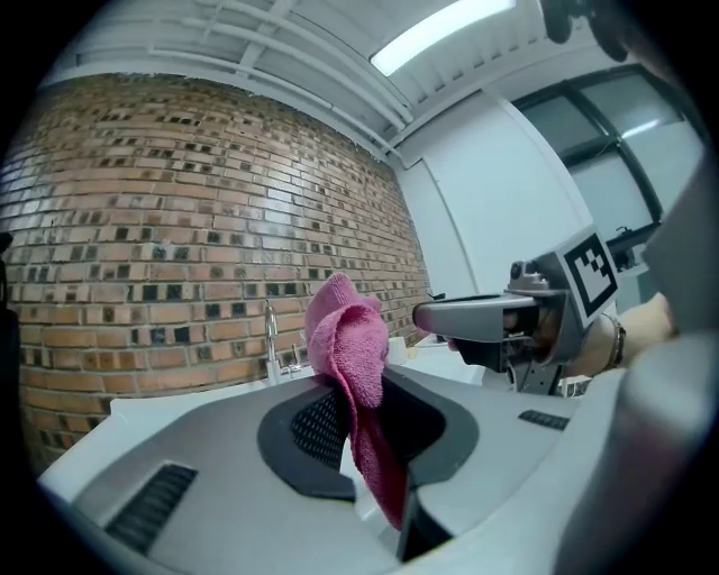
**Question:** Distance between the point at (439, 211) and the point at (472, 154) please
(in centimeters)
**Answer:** The segment joining the point at (439, 211) and the point at (472, 154) has a length of 67.9 centimeters.

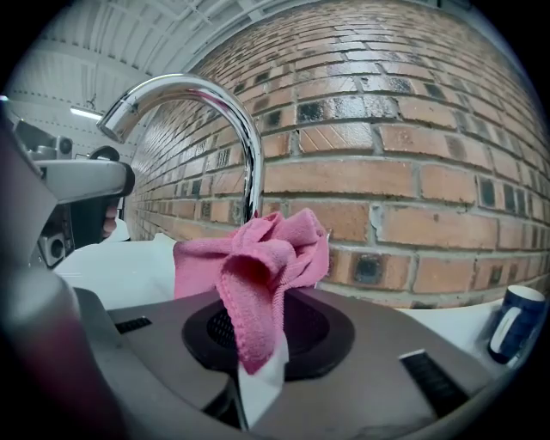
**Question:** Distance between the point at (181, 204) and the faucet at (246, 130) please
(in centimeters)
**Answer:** The segment joining the point at (181, 204) and the faucet at (246, 130) has a length of 35.5 centimeters.

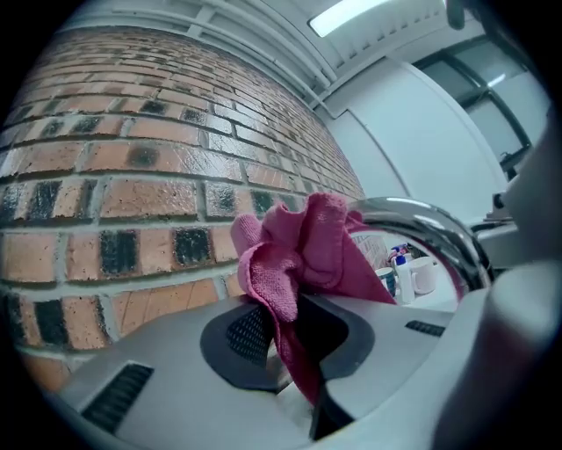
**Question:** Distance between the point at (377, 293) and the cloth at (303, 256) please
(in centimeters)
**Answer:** The segment joining the point at (377, 293) and the cloth at (303, 256) has a length of 6.1 centimeters.

